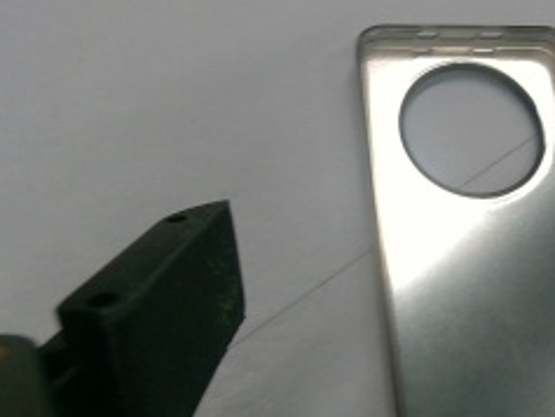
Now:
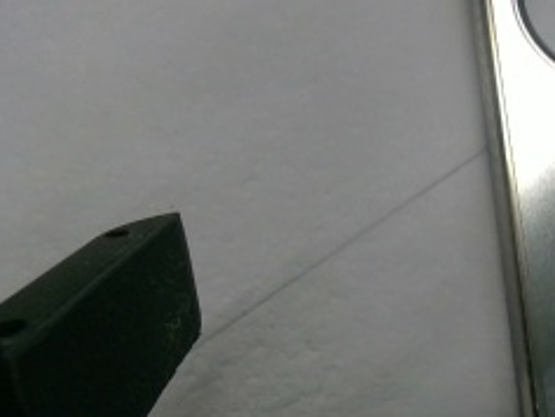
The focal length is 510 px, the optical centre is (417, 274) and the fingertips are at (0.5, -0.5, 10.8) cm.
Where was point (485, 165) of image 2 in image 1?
[371, 261]
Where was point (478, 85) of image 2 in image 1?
[365, 196]
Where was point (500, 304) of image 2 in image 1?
[380, 373]
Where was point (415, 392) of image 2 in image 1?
out of view
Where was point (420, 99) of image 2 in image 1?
[319, 208]
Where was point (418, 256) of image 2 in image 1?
[316, 336]
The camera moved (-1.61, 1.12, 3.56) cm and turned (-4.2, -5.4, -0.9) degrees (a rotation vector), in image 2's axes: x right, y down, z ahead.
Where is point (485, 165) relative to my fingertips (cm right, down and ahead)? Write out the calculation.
In image 1: (371, 261)
Lens distortion: small
Corrected for the turn = (371, 261) rotated by (4.2, 5.4, 0.9) degrees = (420, 223)
Parallax in x = 420 - 485 = -65 px
Pixels from centre = 420 - 417 = 3 px
Depth = (focal length · move right - pixels from centre · move ahead) / parallax = (510 · (-1.61) - 3 · 3.56) / (-65) = (-821.1 - 10.68) / (-65) = -831.78 / (-65) = 12.8 cm
Right of the camera = (x - centre x) · depth / focal length = (485 - 417) · 12.8 / 510 = 1.7 cm
Down from the camera = (y - centre y) · depth / focal length = (165 - 274) · 12.8 / 510 = -2.7 cm
Offset = (right, down, depth) - fingertips = (1.7, -2.7, 12.8) - (0.5, -0.5, 10.8) = (1.2, -2.2, 2.0) cm
Between the fingers? no
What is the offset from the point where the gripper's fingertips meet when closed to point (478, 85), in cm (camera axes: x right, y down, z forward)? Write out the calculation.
In image 1: (365, 196)
Lens distortion: small
Corrected for the turn = (365, 196) rotated by (4.2, 5.4, 0.9) degrees = (414, 157)
Parallax in y = 157 - 85 = 72 px
Pixels from centre = 157 - 274 = -117 px
Depth = (focal length · move down - pixels from centre · move ahead) / parallax = (510 · 1.12 - (-117) · 3.56) / 72 = (571.2 - (-416.52)) / 72 = 987.72 / 72 = 13.7 cm
Right of the camera = (x - centre x) · depth / focal length = (478 - 417) · 13.7 / 510 = 1.6 cm
Down from the camera = (y - centre y) · depth / focal length = (85 - 274) · 13.7 / 510 = -5.1 cm
Offset = (right, down, depth) - fingertips = (1.6, -5.1, 13.7) - (0.5, -0.5, 10.8) = (1.1, -4.6, 2.9) cm
Between the fingers? no
